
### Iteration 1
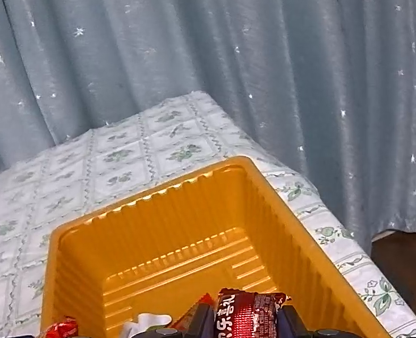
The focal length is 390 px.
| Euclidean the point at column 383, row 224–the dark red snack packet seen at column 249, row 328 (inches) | 51.3 |
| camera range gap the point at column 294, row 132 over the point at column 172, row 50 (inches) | 8.3 |
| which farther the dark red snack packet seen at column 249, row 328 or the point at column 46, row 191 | point at column 46, row 191 |
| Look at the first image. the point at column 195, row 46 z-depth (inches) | 32.8 |

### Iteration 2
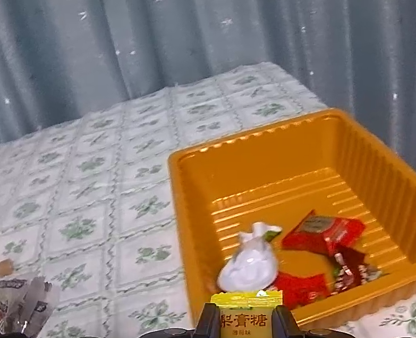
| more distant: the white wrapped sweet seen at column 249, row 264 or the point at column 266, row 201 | point at column 266, row 201 |
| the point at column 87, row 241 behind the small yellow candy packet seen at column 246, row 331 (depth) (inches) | 13.2 |
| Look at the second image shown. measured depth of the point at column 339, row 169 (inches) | 17.9 |
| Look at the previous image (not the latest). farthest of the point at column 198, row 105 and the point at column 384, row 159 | point at column 384, row 159 |
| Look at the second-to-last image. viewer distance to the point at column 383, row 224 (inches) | 50.4 |
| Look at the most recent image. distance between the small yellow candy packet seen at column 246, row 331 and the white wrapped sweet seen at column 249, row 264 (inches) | 7.7 |
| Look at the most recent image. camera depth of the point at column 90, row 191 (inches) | 22.0 |
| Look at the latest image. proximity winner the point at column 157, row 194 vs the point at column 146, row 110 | point at column 157, row 194 |
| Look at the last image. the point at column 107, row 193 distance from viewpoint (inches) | 21.4 |
